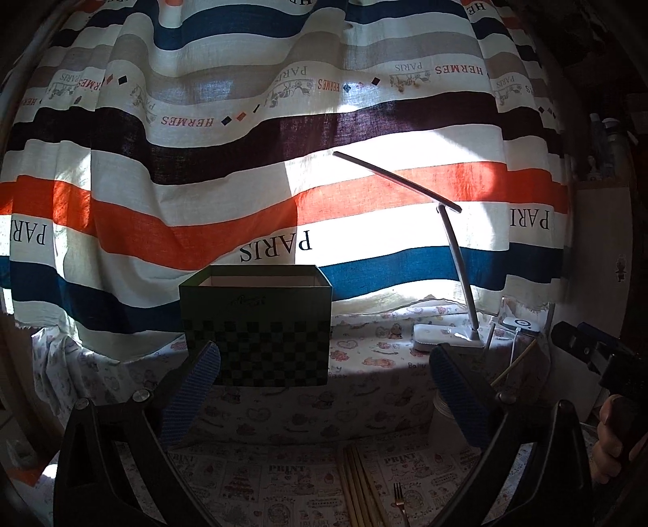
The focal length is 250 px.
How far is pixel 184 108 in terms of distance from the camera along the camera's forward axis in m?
0.297

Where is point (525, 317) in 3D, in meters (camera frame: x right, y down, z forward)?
(0.492, 0.112, 0.446)

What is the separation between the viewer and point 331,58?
286 millimetres

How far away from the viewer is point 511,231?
381 millimetres

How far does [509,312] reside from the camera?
0.484 metres

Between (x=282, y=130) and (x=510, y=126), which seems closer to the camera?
(x=282, y=130)

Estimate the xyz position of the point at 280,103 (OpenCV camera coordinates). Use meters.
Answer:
(-0.055, -0.217, 0.268)

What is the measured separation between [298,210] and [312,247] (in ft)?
0.227

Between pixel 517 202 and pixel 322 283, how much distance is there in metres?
0.406

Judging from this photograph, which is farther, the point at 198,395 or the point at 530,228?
the point at 530,228

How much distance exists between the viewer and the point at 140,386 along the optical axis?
27.8 centimetres

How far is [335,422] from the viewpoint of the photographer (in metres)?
0.336

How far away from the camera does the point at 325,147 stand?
0.378 meters

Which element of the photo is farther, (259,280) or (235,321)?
(259,280)

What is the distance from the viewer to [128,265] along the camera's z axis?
0.266m

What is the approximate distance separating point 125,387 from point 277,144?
43.9 centimetres

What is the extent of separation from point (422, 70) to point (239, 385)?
1.897 ft

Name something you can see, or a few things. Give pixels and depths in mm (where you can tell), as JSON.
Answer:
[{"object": "striped curtain", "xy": [243, 162], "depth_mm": 287}, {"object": "white desk lamp", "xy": [449, 340]}, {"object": "green checked box", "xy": [254, 328], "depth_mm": 266}]
